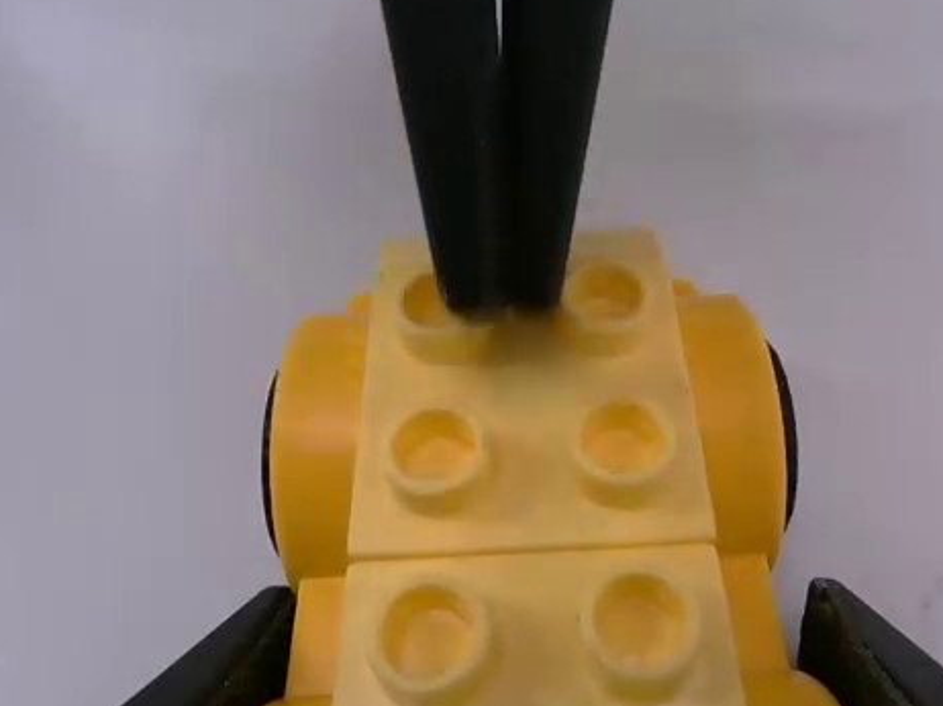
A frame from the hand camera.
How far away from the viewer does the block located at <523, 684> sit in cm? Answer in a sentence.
The distance from the camera to the block located at <523, 684> comes out to 6.0 centimetres.

